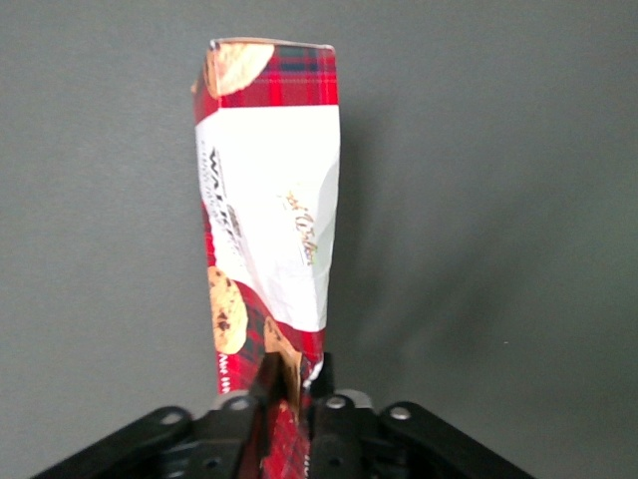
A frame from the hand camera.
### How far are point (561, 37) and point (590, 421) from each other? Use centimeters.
About 22.6 centimeters apart.

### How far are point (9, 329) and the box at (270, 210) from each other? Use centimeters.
About 18.7 centimeters apart.

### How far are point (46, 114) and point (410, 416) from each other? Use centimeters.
About 22.0 centimeters apart.

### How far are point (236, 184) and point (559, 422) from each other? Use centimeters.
About 24.6 centimeters apart.

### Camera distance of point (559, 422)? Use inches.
I'd estimate 9.4 inches.

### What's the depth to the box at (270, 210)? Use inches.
That's 5.1 inches.

